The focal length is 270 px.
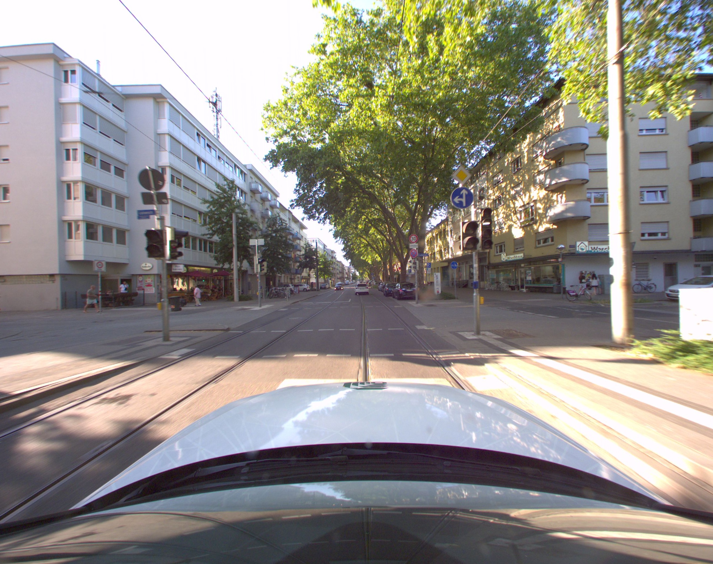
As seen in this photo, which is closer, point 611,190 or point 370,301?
point 611,190

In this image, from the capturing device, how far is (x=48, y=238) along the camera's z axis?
18.1m

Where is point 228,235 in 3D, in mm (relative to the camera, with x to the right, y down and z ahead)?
(-12223, -4072, 24579)

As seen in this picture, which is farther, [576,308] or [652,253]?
[652,253]

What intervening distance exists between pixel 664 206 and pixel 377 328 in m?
27.0

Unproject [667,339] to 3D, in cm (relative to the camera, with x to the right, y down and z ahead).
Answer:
(509, 97, 444)

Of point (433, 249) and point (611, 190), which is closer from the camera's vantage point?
point (611, 190)

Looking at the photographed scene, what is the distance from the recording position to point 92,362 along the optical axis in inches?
208

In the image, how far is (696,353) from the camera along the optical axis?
397 centimetres

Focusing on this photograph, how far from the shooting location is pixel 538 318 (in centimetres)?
992

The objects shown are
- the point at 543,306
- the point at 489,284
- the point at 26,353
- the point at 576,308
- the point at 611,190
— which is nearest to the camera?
the point at 611,190

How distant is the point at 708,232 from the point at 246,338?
34.5m

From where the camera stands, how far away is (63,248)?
1836 cm

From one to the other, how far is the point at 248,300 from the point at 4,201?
17.2 metres

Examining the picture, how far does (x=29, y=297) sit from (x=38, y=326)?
37.6 feet

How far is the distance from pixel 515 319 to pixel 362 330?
579 cm

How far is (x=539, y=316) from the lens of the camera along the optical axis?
10.5 m

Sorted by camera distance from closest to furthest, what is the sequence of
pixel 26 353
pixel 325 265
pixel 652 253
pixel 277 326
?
pixel 26 353
pixel 277 326
pixel 652 253
pixel 325 265

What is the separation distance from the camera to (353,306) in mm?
17552

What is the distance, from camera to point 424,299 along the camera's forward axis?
69.8ft

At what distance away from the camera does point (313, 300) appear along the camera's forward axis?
78.7 feet

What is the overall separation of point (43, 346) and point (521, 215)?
32.5 m

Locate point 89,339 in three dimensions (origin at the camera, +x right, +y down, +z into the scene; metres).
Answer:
(-8.25, 1.77, 8.10)
